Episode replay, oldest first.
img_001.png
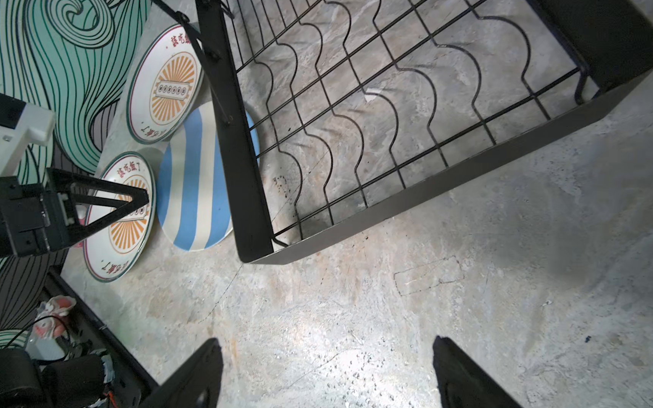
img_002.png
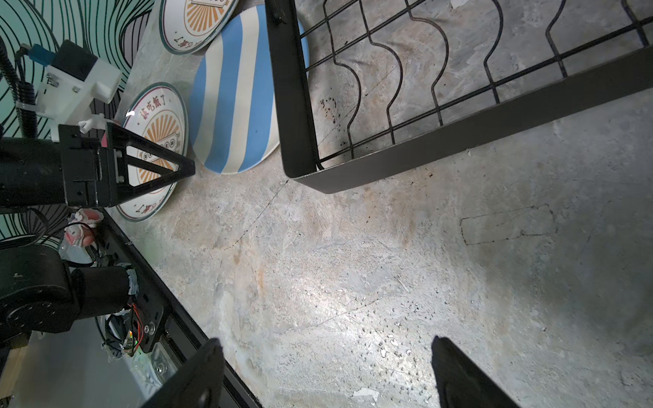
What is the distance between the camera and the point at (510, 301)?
17.2 cm
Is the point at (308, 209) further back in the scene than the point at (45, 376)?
nope
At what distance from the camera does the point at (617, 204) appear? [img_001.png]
17.2 cm
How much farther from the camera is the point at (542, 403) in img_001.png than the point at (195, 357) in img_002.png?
9.2 cm
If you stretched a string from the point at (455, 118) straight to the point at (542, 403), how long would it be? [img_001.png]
20.5 cm
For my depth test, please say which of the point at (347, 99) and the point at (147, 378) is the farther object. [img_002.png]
the point at (147, 378)
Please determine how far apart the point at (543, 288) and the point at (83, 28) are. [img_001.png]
80.3 cm
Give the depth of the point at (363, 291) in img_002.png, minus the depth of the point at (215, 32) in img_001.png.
-10.6 cm
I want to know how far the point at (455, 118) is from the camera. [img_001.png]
22.3 cm
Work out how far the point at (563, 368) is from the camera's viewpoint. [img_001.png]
17.0 cm
